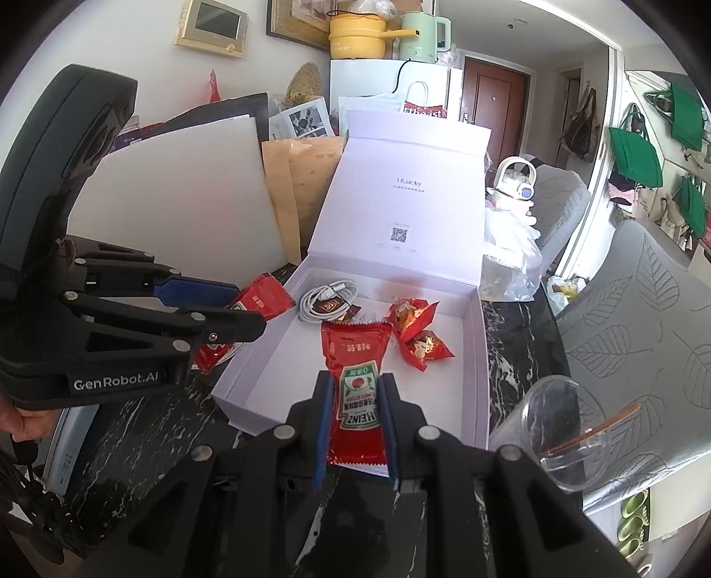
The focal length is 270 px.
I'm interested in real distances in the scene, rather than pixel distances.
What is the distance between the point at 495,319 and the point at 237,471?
38.2cm

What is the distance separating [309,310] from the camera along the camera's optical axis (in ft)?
1.09

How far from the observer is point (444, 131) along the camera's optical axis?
13.39 inches

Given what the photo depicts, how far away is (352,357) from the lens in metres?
0.14

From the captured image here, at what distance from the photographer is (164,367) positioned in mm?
76

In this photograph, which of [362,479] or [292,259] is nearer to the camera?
[362,479]

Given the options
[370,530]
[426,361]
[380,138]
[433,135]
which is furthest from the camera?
[380,138]

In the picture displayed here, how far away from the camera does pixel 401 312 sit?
0.28 m

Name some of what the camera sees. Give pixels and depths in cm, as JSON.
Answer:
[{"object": "box lid", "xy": [402, 195], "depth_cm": 35.4}]

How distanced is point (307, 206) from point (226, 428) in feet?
1.12

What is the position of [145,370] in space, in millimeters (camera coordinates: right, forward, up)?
(-68, 69, -21)

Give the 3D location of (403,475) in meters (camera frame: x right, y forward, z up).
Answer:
(0.014, 0.064, -0.046)

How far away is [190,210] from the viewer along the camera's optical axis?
0.941 feet

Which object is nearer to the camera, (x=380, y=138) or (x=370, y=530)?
(x=370, y=530)

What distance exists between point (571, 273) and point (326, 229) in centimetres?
215.3

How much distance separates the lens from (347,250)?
0.34 meters

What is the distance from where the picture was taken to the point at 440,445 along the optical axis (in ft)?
0.23

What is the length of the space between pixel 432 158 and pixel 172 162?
36.5 cm
